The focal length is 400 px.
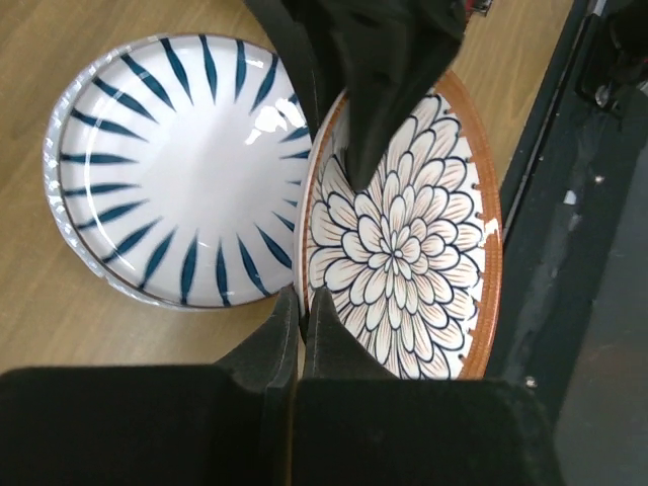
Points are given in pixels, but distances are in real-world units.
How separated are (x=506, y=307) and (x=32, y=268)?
0.420 meters

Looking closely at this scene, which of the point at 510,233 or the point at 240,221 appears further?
the point at 510,233

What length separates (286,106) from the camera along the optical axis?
1.019 ft

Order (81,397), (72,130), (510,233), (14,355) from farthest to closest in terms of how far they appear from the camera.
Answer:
(510,233), (14,355), (72,130), (81,397)

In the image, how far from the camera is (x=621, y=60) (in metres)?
0.458

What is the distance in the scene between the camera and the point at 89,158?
27.0cm

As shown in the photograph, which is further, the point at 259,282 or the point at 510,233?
the point at 510,233

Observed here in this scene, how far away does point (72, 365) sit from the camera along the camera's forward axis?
0.296m

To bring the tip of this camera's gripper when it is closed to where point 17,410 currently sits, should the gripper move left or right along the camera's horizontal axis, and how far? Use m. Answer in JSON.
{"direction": "left", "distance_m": 0.019}

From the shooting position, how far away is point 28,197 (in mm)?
297

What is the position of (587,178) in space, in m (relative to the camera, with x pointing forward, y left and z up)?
(0.442, -0.294, 0.078)

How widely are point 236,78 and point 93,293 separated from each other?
0.199 metres

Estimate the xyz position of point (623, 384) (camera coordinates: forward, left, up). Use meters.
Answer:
(0.430, -0.325, -0.149)

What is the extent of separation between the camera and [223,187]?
0.976 feet

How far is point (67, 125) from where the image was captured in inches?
10.38

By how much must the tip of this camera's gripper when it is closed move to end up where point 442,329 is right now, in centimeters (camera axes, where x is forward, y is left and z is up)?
(11.2, -8.3, -3.5)

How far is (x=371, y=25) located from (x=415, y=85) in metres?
0.056

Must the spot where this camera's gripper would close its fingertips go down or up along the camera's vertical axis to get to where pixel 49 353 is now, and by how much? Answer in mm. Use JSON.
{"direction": "down", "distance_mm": 60}

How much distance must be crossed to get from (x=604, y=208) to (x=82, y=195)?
1.682ft

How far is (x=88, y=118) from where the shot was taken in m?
0.271

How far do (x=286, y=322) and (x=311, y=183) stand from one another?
59mm

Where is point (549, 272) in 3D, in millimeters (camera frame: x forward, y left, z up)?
(417, -236, -26)

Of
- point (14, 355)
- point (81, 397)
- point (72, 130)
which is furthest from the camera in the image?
point (14, 355)

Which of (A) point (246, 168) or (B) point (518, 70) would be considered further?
(B) point (518, 70)

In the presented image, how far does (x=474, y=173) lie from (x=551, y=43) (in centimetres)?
30.4

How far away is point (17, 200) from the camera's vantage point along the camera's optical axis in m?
0.295

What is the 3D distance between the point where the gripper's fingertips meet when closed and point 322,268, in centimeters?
3.6
